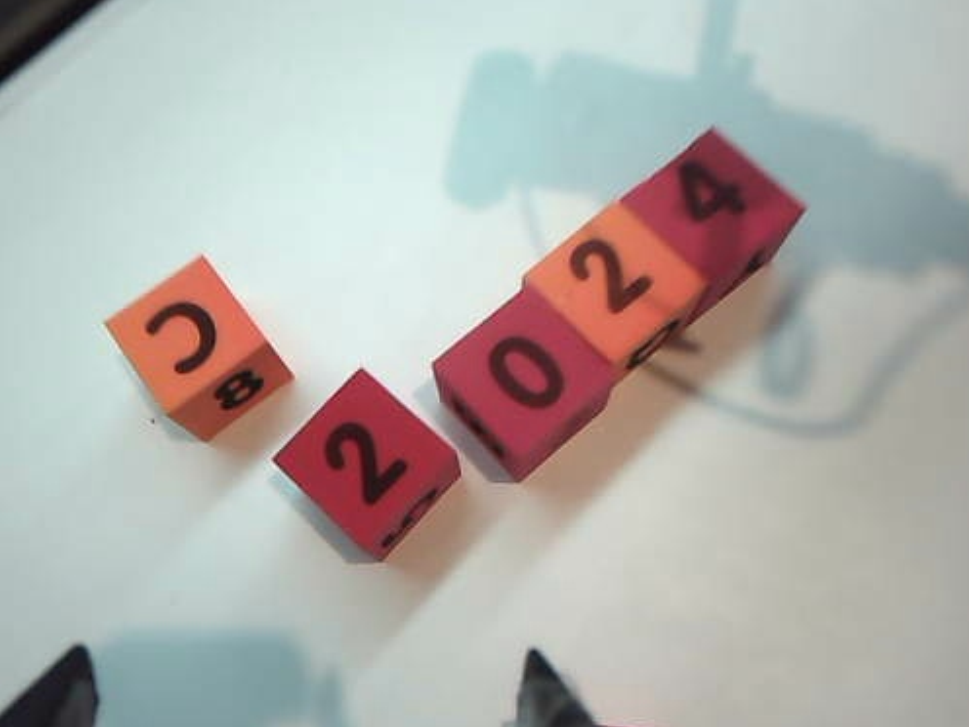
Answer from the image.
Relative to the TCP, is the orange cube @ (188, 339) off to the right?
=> No.
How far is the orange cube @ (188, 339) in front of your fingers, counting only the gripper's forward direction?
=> 24.7 cm.
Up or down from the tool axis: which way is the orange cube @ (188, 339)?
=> Down.
